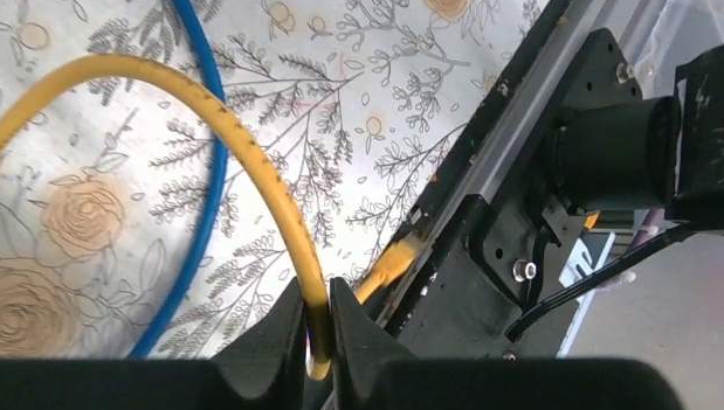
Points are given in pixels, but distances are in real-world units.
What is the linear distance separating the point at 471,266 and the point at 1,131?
0.231m

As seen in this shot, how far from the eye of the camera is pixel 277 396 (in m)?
0.071

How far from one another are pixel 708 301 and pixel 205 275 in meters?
0.458

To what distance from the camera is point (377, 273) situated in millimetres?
252

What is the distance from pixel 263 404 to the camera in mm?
56

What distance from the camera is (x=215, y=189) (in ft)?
0.659

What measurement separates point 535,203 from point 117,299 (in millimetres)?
235

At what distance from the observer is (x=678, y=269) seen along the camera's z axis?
0.432m

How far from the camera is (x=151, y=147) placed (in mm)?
190

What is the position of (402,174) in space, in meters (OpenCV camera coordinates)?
(0.021, -0.016, 0.263)

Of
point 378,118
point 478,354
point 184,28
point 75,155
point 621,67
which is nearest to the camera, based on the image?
point 75,155

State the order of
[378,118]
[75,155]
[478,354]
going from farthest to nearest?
[478,354] > [378,118] > [75,155]

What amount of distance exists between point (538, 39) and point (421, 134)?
0.418 feet

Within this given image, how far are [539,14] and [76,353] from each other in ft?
1.062

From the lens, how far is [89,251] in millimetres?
176

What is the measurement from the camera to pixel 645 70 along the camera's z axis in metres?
0.402

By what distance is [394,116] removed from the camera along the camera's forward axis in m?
0.261

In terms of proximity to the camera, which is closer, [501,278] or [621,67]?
[501,278]

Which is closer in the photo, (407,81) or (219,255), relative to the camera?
(219,255)

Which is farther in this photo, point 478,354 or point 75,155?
point 478,354

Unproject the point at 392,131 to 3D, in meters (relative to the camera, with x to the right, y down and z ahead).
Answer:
(0.015, -0.037, 0.260)

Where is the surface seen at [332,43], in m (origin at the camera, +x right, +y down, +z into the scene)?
(-0.014, -0.077, 0.240)

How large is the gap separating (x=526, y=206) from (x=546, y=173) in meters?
0.025
